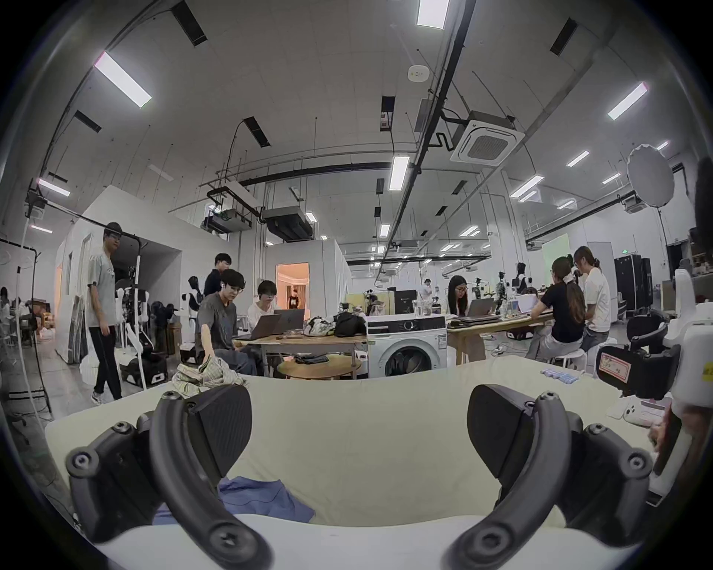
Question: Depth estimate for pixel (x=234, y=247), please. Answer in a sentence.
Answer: The camera is separated from pixel (x=234, y=247) by 5769 mm.

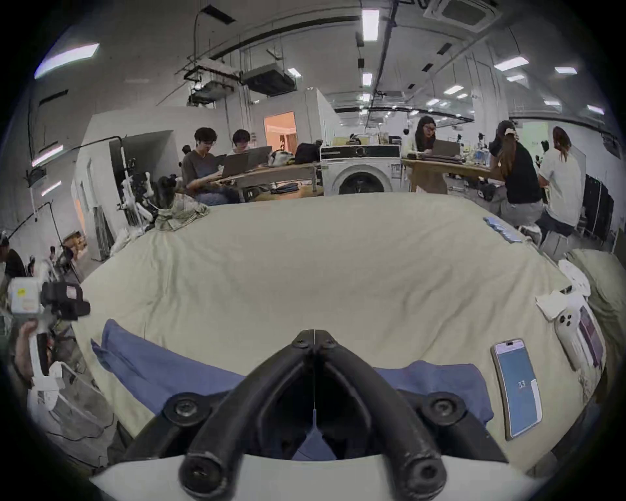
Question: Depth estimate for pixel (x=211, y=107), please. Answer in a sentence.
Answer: The camera is separated from pixel (x=211, y=107) by 4374 mm.

